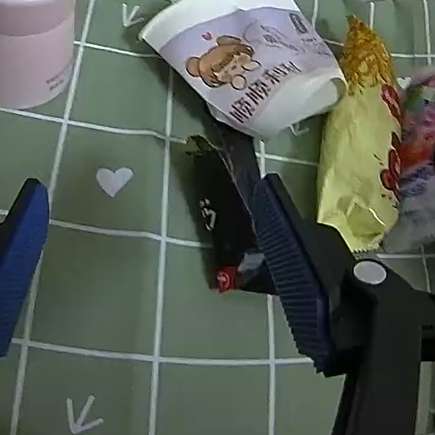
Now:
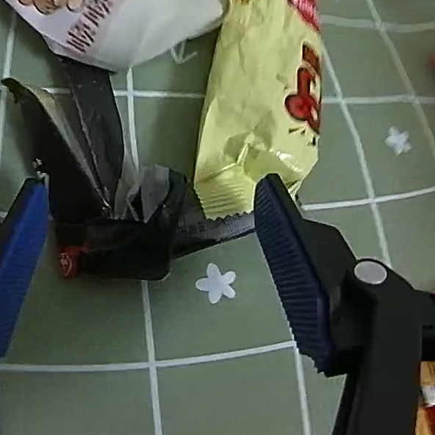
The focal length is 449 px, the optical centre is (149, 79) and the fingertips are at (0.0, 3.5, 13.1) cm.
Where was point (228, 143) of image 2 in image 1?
[339, 201]
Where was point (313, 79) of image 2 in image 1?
[396, 158]
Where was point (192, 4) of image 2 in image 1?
[320, 94]
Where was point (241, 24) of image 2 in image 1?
[349, 112]
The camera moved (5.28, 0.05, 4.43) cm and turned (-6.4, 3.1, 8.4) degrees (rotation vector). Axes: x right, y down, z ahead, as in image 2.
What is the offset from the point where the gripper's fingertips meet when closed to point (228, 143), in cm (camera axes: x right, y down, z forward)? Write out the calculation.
In image 1: (339, 201)
Lens distortion: too large to triangulate
Depth ≈ 14.0 cm
Right of the camera = (x − centre x) × depth ÷ focal length = (228 − 149) × 14.0 ÷ 449 = 2.5 cm
Down from the camera = (y − centre y) × depth ÷ focal length = (143 − 79) × 14.0 ÷ 449 = 2.0 cm
From the fingertips = (right, down, depth) − fingertips = (2.5, 2.0, 14.0) − (0.0, 3.5, 13.1) = (2.5, -1.5, 0.9) cm
Between the fingers? maybe
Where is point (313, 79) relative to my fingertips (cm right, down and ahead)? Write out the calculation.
In image 1: (396, 158)
Lens distortion: too large to triangulate
Depth ≈ 15.6 cm
Right of the camera ≈ 5.9 cm
Down from the camera ≈ 0.0 cm
From the fingertips = (right, down, depth) − fingertips = (5.9, 0.0, 15.6) − (0.0, 3.5, 13.1) = (5.9, -3.5, 2.5) cm
Between the fingers? no
